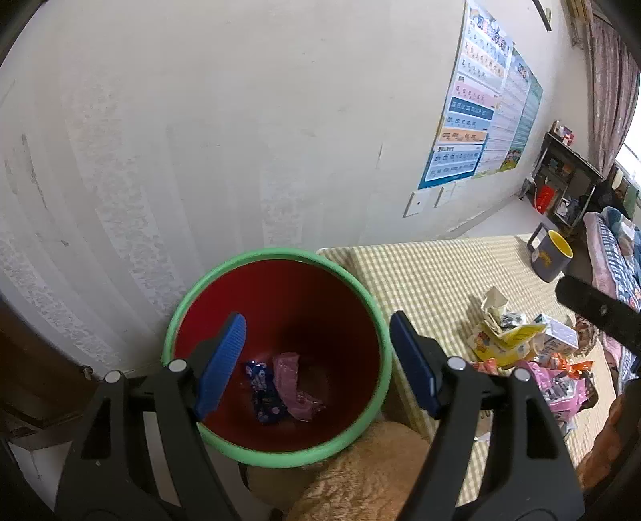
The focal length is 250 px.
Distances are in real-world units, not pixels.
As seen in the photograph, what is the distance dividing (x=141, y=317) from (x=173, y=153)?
347mm

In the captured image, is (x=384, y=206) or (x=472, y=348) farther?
(x=384, y=206)

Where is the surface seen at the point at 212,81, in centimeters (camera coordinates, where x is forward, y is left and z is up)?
(22.7, 13.0, 20.8)

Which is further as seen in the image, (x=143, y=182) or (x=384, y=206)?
(x=384, y=206)

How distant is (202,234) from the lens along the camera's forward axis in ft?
1.231

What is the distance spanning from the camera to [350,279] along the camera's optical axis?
0.288 metres

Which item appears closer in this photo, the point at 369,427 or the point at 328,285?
the point at 369,427

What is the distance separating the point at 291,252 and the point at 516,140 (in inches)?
53.89

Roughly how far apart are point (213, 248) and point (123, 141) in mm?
244

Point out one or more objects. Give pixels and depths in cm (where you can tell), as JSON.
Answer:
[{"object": "tan furry cushion", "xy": [360, 473]}, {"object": "checked table", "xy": [440, 272], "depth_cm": 35.5}, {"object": "dark shelf", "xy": [563, 183]}, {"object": "pink wrapper", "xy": [294, 384], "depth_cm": 38.6}, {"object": "blue wrapper", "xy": [262, 390], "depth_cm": 38.0}]

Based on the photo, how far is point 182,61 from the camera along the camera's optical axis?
186 mm

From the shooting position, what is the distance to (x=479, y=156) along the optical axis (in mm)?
747

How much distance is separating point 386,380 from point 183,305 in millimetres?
235

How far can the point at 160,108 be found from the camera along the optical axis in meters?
0.212

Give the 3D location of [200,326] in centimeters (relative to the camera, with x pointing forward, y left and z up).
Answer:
(27.9, 15.0, -9.4)

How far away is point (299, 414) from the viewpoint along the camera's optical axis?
0.357 metres

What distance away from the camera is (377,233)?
67.8 centimetres

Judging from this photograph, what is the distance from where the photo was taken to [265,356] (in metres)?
0.418
